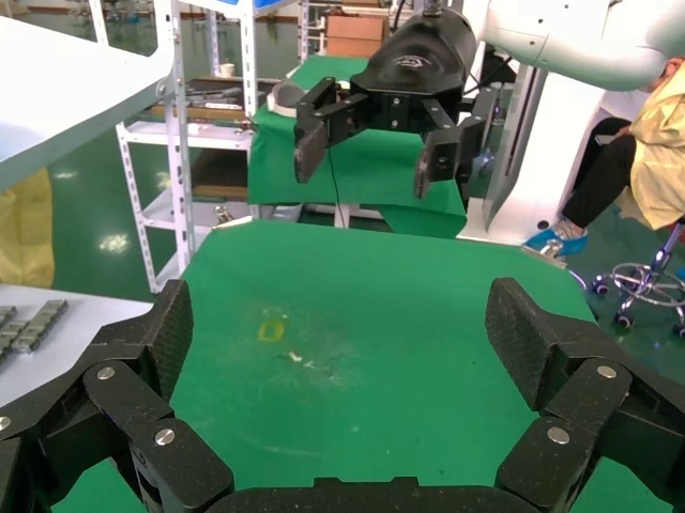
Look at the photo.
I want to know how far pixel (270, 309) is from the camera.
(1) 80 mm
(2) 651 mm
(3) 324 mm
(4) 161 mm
2
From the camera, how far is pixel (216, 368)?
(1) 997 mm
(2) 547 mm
2
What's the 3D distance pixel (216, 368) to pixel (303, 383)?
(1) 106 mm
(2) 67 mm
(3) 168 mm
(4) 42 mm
1
